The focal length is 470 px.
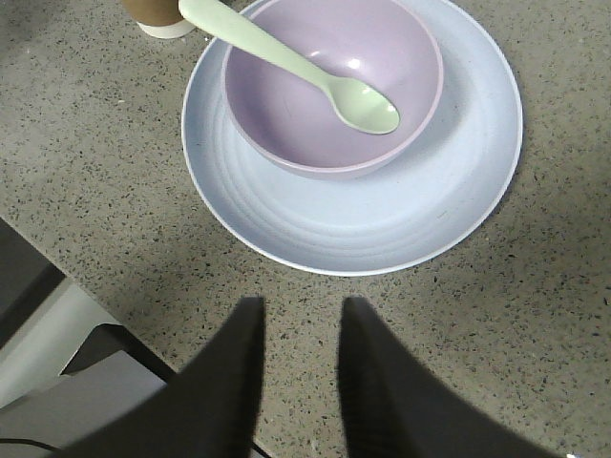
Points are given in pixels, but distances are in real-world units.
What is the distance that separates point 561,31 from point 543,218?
0.518 ft

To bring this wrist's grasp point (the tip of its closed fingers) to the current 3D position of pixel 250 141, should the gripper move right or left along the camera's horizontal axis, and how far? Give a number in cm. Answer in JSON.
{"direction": "left", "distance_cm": 3.2}

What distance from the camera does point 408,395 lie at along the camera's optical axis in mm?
74

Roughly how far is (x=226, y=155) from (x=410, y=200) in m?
0.131

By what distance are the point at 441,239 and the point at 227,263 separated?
140 mm

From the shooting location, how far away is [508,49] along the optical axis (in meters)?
0.361

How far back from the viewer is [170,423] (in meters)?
0.065

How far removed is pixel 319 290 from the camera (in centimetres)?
30.8

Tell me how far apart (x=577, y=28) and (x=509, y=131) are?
131 mm

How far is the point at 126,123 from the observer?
0.357 m

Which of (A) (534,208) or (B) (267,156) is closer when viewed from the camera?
(B) (267,156)

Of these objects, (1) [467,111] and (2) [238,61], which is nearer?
(2) [238,61]

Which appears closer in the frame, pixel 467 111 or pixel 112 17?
pixel 467 111

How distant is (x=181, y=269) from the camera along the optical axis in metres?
0.318

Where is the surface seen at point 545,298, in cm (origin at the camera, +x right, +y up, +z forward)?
(15.2, -5.4, 29.9)

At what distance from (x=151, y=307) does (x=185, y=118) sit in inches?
5.06

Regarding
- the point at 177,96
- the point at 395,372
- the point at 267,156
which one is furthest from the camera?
the point at 177,96

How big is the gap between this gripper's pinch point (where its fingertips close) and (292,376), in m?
0.187

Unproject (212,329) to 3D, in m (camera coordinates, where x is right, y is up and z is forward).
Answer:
(-0.060, -0.076, 0.305)

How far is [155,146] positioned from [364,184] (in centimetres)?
15.7

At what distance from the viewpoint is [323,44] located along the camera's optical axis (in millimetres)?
337

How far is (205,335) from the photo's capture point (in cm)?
30.4

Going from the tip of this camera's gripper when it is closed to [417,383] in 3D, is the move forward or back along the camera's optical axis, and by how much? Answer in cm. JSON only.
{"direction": "back", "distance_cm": 4.2}

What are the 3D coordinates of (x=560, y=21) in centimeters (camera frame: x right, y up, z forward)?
(20.0, 15.0, 37.0)

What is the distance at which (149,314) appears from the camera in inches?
12.21

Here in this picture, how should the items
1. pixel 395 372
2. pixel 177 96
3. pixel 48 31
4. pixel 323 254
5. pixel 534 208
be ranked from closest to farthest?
pixel 395 372
pixel 323 254
pixel 534 208
pixel 177 96
pixel 48 31

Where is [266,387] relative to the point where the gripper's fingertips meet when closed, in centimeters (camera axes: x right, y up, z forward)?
(-2.4, -7.8, 17.1)
